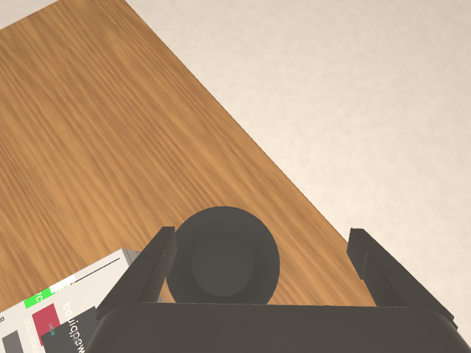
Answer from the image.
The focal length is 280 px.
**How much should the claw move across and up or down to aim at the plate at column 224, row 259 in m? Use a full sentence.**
To center the plate at column 224, row 259 on the tool axis, the gripper moves 0.038m left and 0.190m down.

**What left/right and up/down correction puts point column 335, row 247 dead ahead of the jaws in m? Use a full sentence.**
The horizontal and vertical correction to target point column 335, row 247 is 0.137m right and 0.181m down.

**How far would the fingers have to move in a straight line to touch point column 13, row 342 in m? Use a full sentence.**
From the fingertips, the distance to point column 13, row 342 comes to 0.347m.

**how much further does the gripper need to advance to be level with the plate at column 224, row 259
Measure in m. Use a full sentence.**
Looking down the gripper's axis, the fingertips are behind the plate at column 224, row 259 by 0.213m.

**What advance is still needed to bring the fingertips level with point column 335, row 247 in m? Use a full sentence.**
The approach depth from the fingertips to point column 335, row 247 is about 0.236m.

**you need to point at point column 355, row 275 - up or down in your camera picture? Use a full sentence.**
For pointing at point column 355, row 275, the required shift in the wrist image is down.

